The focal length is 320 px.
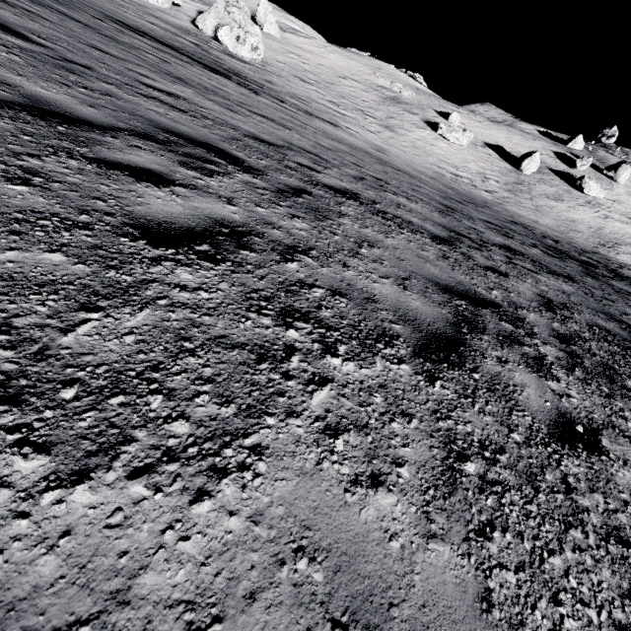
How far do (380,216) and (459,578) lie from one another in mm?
5119

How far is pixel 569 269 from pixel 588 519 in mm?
11944

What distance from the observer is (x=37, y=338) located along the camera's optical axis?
1.22m

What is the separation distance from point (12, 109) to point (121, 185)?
1.34 m

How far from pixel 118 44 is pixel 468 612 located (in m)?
12.7

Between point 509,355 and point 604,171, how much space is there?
55.5 metres

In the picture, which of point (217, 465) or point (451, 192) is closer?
point (217, 465)

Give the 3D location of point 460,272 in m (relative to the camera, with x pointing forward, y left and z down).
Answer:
(4.74, -2.18, -0.64)

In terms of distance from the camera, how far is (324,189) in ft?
17.5

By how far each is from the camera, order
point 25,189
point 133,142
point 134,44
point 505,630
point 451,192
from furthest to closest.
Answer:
point 451,192, point 134,44, point 133,142, point 25,189, point 505,630

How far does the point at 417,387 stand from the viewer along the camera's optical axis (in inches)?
79.0

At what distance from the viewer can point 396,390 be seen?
6.22ft

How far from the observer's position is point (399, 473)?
1437 millimetres

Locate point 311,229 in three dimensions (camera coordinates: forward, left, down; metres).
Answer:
(3.46, 0.05, -0.95)

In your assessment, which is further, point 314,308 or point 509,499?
point 314,308

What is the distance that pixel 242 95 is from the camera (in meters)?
11.7

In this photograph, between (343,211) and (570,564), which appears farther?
(343,211)

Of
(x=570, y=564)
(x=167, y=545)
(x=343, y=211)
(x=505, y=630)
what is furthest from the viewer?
(x=343, y=211)

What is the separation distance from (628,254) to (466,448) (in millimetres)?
34636

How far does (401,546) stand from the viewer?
1.18m

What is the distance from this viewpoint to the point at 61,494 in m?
0.89

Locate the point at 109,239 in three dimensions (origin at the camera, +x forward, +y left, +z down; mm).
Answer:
(1868, 1217, -452)

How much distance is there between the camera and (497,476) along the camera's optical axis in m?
1.69
